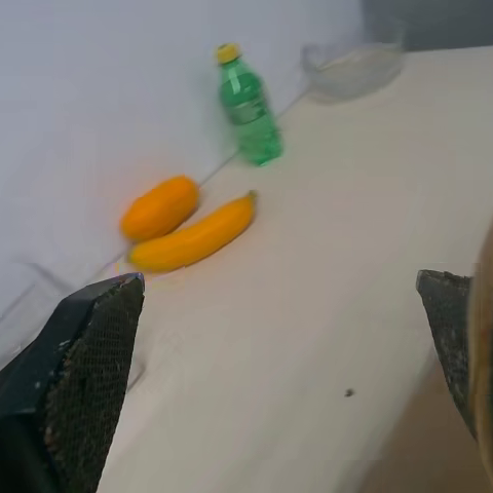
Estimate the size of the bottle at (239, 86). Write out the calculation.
Real span: about 16.0 cm
Edge pixels: (225, 44), (266, 162)
Span in pixels = sqrt((266 - 225)^2 + (162 - 44)^2) = 125 px
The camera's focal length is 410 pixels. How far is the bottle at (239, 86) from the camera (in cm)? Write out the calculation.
Depth = focal length * real span / span in pixels = 410 * 16.0 / 125 = 52.5 cm
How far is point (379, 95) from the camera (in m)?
0.607
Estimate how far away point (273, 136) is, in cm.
55.7
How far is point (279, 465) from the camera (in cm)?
26.0
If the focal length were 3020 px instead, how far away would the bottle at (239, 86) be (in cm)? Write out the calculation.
Depth = focal length * real span / span in pixels = 3020 * 16.0 / 125 = 386.6 cm
